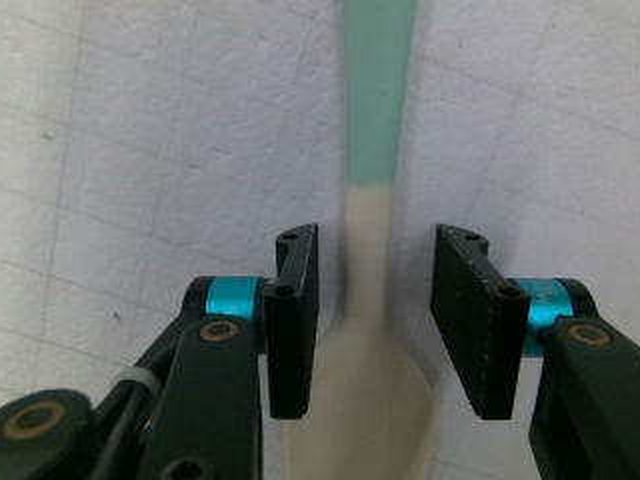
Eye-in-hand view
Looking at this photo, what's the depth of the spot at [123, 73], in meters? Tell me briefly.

The spot at [123, 73] appears at a camera distance of 0.098 metres.

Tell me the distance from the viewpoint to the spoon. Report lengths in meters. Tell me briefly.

Measured from the camera, the spoon is 0.101 metres away.

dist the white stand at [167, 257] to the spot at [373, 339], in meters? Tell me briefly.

I don't see the white stand anywhere in the frame.

